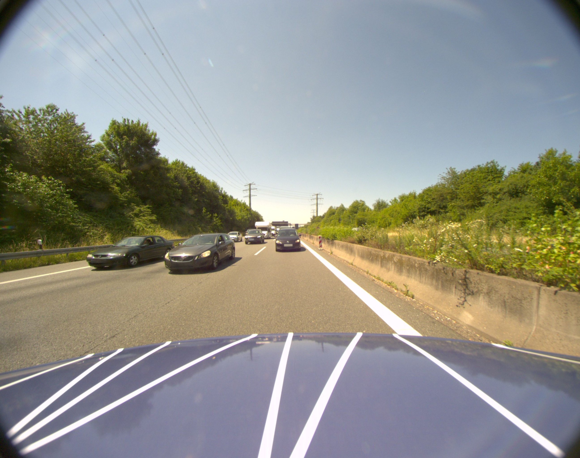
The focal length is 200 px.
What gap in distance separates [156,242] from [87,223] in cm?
1161

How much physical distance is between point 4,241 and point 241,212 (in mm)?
55120

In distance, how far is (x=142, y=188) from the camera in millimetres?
30340

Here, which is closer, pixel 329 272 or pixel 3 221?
pixel 329 272

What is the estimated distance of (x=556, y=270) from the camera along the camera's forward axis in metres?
2.19

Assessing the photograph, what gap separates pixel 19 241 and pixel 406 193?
67.7 metres

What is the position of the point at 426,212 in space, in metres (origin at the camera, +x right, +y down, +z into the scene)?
(25.87, -3.60, 38.93)

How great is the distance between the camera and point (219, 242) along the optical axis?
34.9 feet

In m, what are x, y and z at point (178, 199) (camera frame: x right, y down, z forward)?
(-22.81, -6.39, 41.16)

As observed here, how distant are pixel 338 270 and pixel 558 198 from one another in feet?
96.1

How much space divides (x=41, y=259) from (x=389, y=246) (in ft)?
55.3

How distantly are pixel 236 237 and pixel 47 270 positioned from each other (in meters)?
18.5

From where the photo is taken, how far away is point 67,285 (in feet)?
22.4

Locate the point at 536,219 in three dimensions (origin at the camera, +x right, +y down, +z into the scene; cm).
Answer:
(2465, -123, 2049)

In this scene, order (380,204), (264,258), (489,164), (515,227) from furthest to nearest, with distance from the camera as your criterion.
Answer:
(380,204) → (489,164) → (515,227) → (264,258)

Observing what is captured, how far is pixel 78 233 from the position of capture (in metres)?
15.8

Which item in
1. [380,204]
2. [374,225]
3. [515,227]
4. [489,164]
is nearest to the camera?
[515,227]

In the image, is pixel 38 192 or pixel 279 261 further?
pixel 38 192

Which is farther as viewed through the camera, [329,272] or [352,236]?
[352,236]

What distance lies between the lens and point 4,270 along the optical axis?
9039mm

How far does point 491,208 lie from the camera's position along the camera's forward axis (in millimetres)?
26127

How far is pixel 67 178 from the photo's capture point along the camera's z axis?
21296 mm

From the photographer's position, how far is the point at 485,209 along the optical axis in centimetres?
2670
